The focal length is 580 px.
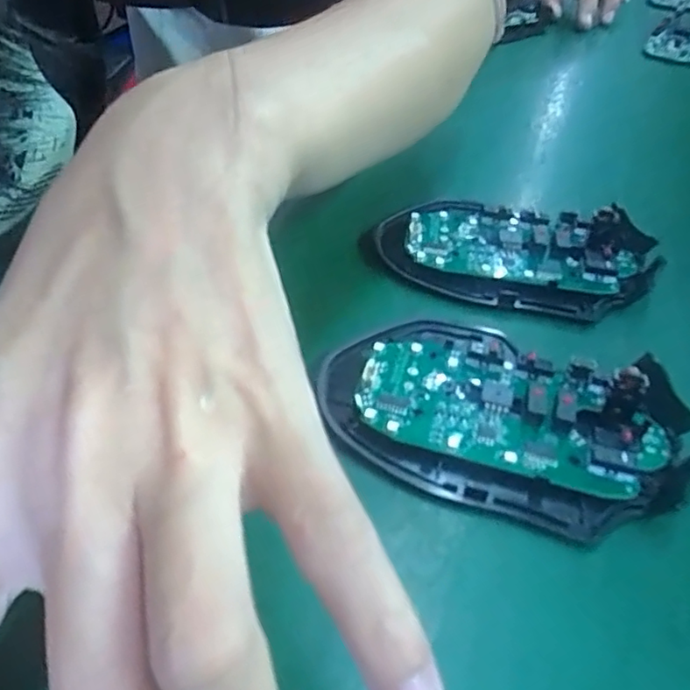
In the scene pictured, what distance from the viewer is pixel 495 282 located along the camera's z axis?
0.240 meters

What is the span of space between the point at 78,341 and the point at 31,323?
1.1cm

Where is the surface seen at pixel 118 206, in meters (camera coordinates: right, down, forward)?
(-0.046, -0.028, 0.117)

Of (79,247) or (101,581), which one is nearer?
(101,581)

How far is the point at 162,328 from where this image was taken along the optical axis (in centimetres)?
10.8

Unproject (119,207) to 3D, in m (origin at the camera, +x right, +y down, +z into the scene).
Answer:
(-0.045, -0.028, 0.117)

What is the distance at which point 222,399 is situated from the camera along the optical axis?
0.350 ft

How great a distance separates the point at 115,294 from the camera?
0.356 ft

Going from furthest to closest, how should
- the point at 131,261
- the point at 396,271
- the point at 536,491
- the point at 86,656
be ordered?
1. the point at 396,271
2. the point at 536,491
3. the point at 131,261
4. the point at 86,656

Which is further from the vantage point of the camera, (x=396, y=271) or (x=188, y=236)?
(x=396, y=271)

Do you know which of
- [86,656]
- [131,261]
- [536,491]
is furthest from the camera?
[536,491]

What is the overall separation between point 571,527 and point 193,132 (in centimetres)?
14.5

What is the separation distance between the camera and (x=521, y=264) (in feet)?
0.802

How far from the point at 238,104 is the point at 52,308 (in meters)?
0.064

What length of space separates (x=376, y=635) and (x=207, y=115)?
0.111 meters

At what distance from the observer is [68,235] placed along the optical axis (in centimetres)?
11.4

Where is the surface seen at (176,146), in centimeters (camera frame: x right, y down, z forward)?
(-3.6, -4.3, 12.5)

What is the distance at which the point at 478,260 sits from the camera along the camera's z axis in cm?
24.7

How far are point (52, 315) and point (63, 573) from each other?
4.5cm

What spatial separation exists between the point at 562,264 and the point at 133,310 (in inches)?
7.67

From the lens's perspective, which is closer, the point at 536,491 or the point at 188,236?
the point at 188,236

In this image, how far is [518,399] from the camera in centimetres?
19.2

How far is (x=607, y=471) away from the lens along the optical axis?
173 mm
